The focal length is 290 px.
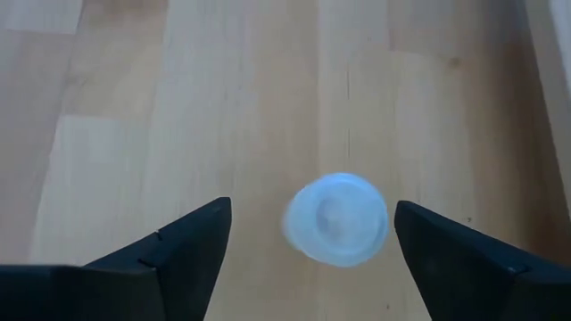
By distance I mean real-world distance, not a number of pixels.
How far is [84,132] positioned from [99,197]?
0.120ft

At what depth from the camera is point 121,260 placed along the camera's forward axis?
0.198 ft

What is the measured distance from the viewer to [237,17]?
17.8 centimetres

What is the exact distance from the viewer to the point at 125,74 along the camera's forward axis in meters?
0.162

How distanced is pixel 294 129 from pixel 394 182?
65mm

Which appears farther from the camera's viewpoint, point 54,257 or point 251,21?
point 251,21

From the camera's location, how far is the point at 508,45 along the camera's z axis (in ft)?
0.639

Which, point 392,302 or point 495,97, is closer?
point 392,302

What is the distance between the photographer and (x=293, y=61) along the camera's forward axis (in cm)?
17.5

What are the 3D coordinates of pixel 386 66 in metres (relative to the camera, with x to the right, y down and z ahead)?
(0.062, -0.061, 0.181)

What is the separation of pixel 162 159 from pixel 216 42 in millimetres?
77

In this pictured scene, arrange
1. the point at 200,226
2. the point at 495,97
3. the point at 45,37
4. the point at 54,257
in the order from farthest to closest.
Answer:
the point at 495,97 > the point at 45,37 > the point at 54,257 > the point at 200,226

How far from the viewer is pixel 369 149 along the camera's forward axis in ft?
0.550

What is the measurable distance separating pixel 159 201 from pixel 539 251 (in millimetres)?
214

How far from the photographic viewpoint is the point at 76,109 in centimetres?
15.5

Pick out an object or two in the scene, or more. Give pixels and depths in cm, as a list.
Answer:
- pale-capped bottle (336, 219): 9.6 cm

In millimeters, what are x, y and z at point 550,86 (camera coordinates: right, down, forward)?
(135, -39, 146)

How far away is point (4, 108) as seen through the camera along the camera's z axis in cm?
15.1
